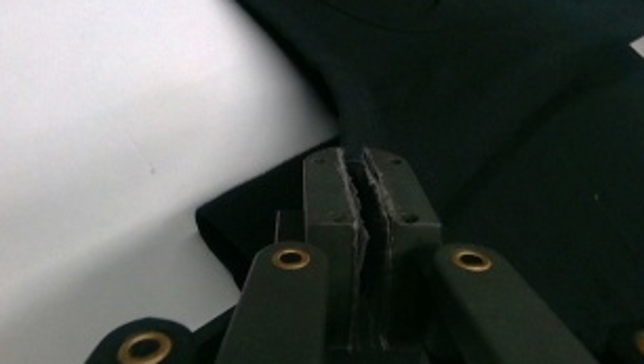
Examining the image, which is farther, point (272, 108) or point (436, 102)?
point (436, 102)

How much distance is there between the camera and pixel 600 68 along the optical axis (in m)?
0.307

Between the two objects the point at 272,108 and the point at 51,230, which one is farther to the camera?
the point at 272,108

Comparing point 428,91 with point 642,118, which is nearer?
point 428,91

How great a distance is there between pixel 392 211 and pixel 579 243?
17.9 centimetres

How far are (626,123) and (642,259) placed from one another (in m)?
0.104

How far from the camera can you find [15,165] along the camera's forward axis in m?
0.144

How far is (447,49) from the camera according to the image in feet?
0.826

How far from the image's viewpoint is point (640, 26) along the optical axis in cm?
31.7

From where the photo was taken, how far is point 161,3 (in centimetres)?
20.2

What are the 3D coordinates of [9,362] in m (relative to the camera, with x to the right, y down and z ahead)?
(-0.082, 0.047, 0.119)

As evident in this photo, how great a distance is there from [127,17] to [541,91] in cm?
22.5

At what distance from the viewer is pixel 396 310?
82mm

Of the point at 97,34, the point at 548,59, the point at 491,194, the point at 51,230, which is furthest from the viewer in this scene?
the point at 548,59

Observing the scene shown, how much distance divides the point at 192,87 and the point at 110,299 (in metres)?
0.089

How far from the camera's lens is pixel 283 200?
0.171m

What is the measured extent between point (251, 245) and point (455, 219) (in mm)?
92

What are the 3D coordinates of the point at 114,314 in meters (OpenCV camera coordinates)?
(-0.061, 0.039, 0.134)

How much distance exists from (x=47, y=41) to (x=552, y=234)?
0.233m

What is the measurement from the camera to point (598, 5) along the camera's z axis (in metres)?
0.306

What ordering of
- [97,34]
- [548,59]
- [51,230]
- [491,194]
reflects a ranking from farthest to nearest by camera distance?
1. [548,59]
2. [491,194]
3. [97,34]
4. [51,230]

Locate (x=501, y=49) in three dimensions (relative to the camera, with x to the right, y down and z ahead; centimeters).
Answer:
(10.6, -7.8, 26.6)

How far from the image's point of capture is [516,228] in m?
0.212
